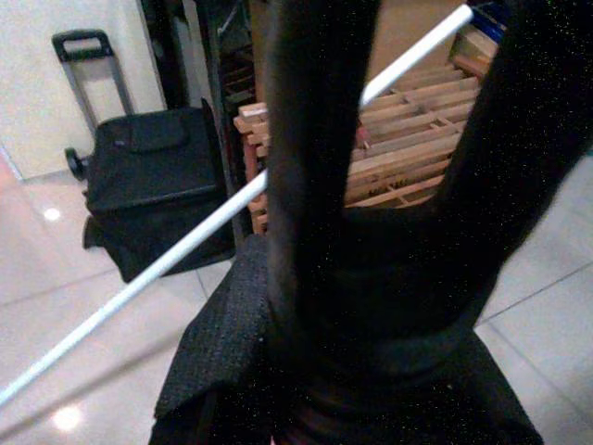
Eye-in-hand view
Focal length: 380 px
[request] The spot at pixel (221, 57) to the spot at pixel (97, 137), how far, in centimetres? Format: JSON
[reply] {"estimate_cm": 61.6}
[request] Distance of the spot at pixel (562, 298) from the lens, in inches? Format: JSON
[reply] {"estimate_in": 36.3}
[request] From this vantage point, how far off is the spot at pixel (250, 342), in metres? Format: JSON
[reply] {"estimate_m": 0.060}
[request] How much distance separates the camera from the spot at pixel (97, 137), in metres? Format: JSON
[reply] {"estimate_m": 1.038}
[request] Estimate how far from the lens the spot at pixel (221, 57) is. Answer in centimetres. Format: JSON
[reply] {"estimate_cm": 60.3}
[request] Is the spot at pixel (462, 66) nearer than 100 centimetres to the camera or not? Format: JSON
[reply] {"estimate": true}
